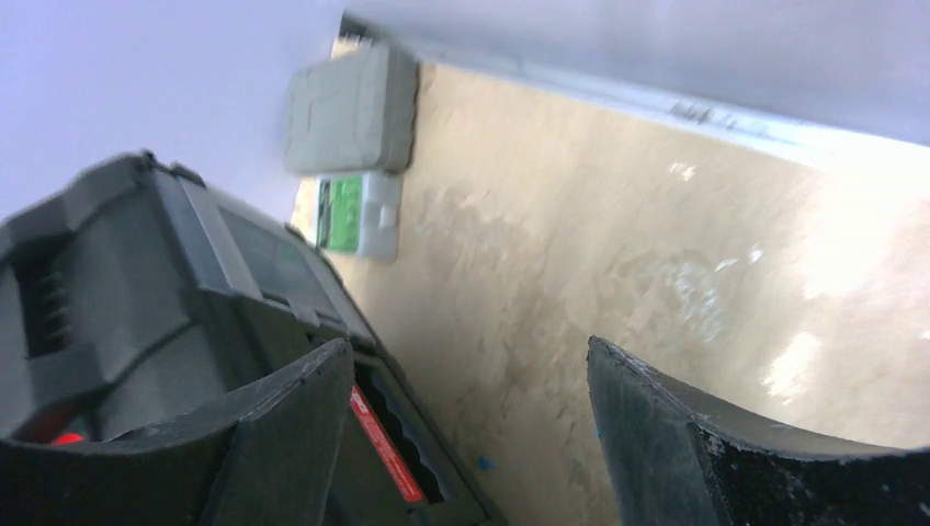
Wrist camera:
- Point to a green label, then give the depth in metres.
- (344, 214), 0.499 metres
